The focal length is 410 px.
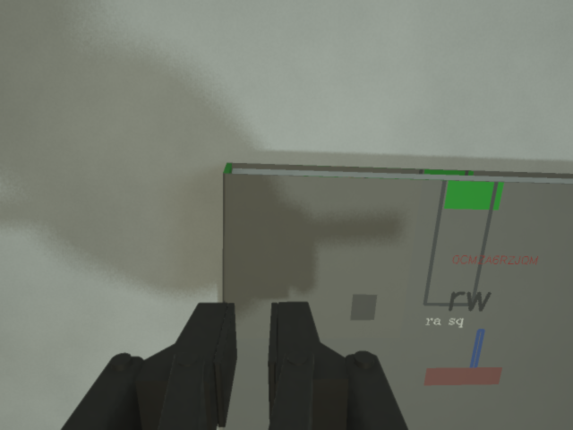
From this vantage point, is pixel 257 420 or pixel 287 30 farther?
pixel 257 420

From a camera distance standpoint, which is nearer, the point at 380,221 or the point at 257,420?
the point at 380,221

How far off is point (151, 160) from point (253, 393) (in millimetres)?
101

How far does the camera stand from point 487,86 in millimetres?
159

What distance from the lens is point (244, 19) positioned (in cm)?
14.6

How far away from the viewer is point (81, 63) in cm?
14.6

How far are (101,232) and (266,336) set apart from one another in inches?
3.04

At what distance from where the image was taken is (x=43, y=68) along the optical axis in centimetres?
14.5

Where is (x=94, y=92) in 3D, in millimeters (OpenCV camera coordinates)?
(-70, -44, 149)

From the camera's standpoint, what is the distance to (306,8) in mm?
146

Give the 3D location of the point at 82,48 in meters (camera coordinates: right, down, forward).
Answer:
(-0.072, -0.058, 0.145)

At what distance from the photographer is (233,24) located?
14.6cm

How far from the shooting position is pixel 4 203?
158mm

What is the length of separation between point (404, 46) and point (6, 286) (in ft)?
0.601

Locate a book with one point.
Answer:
(410, 285)

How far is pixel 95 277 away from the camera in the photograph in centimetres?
17.0

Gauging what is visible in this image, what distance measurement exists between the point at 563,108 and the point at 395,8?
8.0 centimetres

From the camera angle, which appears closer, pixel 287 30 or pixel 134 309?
pixel 287 30
